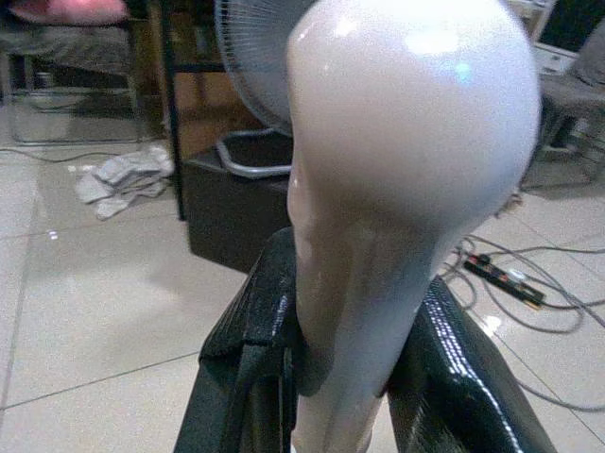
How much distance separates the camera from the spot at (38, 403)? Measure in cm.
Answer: 71.5 cm
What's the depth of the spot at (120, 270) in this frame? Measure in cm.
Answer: 98.9 cm
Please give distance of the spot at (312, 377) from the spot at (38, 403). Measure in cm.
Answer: 87.4 cm
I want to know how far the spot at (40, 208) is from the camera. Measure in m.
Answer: 1.147 m
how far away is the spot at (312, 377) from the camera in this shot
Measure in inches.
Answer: 2.7 in
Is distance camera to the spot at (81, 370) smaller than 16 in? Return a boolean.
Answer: false
